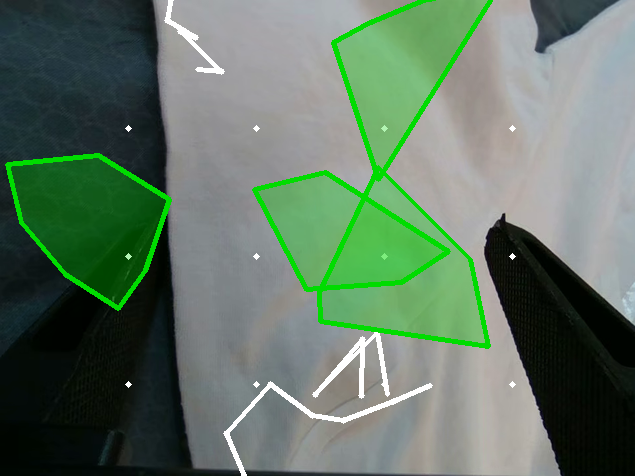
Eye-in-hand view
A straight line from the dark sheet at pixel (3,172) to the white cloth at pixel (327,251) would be 89 millimetres long.
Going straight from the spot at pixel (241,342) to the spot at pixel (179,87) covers 72 millimetres.
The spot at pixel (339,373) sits 135 millimetres from the camera.
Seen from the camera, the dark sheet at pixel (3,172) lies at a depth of 93 millimetres.
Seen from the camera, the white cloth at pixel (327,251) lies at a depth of 138 millimetres.
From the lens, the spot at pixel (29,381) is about 67 millimetres away.
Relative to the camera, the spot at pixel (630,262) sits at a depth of 243 millimetres.
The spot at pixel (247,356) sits 119 millimetres from the camera.
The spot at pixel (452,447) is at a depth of 169 millimetres.
